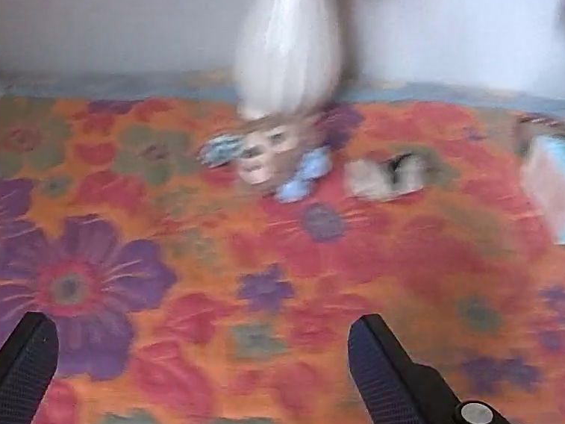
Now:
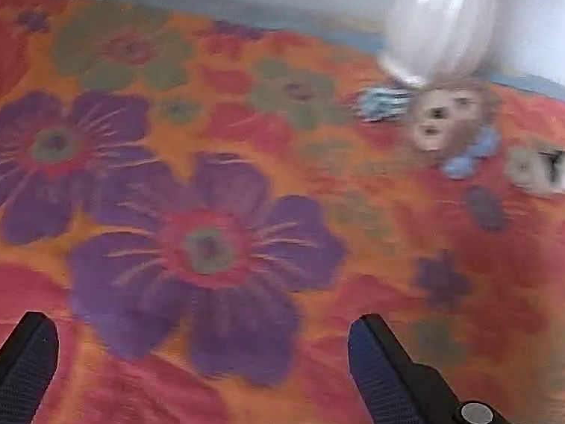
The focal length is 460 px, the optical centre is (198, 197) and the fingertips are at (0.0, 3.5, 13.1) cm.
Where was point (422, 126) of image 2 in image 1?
[242, 166]
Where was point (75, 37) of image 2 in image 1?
out of view
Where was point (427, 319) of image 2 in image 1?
[248, 322]
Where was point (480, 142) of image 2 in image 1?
[306, 166]
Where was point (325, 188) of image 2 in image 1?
[166, 230]
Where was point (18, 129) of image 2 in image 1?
out of view
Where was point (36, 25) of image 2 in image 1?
out of view
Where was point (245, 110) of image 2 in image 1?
[109, 177]
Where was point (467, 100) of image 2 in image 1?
[282, 134]
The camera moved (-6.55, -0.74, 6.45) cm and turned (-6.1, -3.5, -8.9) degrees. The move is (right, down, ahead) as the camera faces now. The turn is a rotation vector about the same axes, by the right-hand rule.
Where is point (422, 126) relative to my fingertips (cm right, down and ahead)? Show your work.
Same point in image 1: (242, 166)
Lens distortion: too large to triangulate
Depth ≈ 22.2 cm
Right of the camera ≈ 11.9 cm
Down from the camera ≈ -3.8 cm
Offset = (right, down, depth) - fingertips = (11.9, -3.8, 22.2) - (0.0, 3.5, 13.1) = (11.9, -7.3, 9.1) cm
Would the fingertips close on that exact spot? no
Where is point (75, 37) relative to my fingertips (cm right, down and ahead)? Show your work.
Same point in image 1: out of view, so can't triangulate
Depth ≈ 28.6 cm
Right of the camera ≈ -8.2 cm
Down from the camera ≈ -10.7 cm
Offset = (right, down, depth) - fingertips = (-8.2, -10.7, 28.6) - (0.0, 3.5, 13.1) = (-8.2, -14.2, 15.5) cm
Would the fingertips close on that exact spot? no
